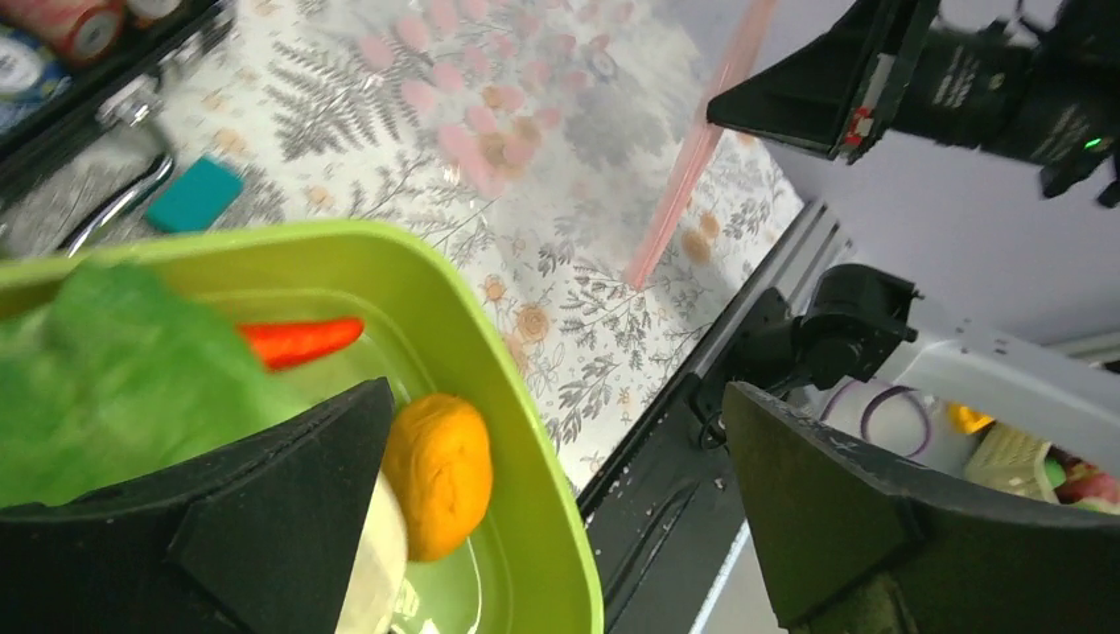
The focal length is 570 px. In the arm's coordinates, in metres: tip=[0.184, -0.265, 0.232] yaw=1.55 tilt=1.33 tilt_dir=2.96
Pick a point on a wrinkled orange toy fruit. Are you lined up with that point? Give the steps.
Wrinkled orange toy fruit: pixel (437, 468)
Going straight down, the gripper lands at: (340, 485)
Gap right in the image: about 0.032 m
Gap up in the image: about 0.005 m
Image right, in the arm's axes = (cos(yaw), sin(yaw)) = (cos(1.55), sin(1.55)) = (0.021, 1.000)
Image up, in the arm's axes = (-sin(yaw), cos(yaw)) = (-1.000, 0.021)
Move = gap right * image right + gap up * image up = 0.032 * (0.021, 1.000) + 0.005 * (-1.000, 0.021) = (-0.004, 0.032) m
Target = tip + move = (0.184, -0.265) + (-0.004, 0.032) = (0.180, -0.233) m
Distance to move = sqrt((-0.004)^2 + 0.032^2) = 0.032 m
Lined up (within 0.02 m)? 0.032 >= 0.02, so no
